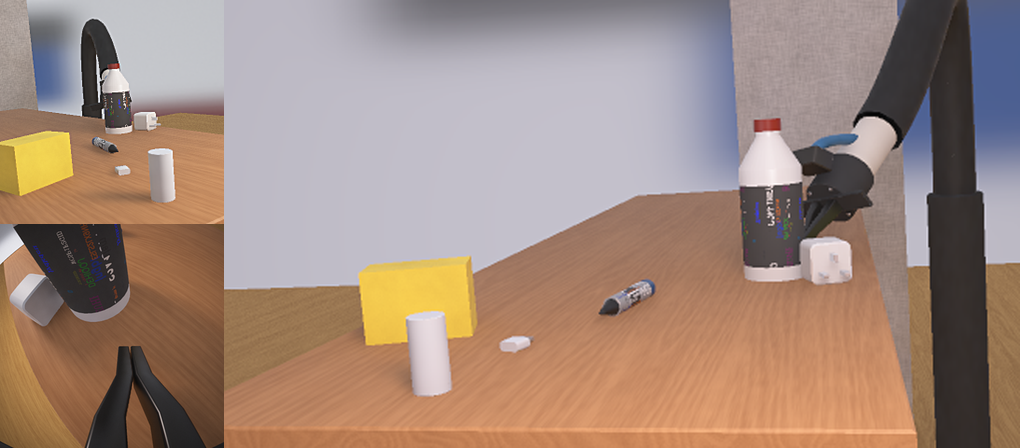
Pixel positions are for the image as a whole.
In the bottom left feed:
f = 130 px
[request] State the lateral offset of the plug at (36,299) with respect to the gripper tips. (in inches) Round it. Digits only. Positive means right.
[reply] -3
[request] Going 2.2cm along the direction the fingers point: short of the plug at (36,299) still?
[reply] yes
